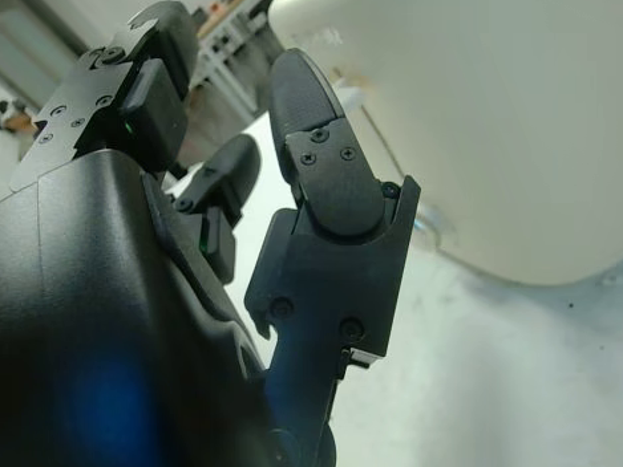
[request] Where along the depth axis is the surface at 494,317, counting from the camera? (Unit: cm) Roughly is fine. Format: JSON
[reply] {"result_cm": 21}
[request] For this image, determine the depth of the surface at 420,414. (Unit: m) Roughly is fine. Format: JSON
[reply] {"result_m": 0.20}
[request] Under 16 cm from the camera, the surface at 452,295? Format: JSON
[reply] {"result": false}
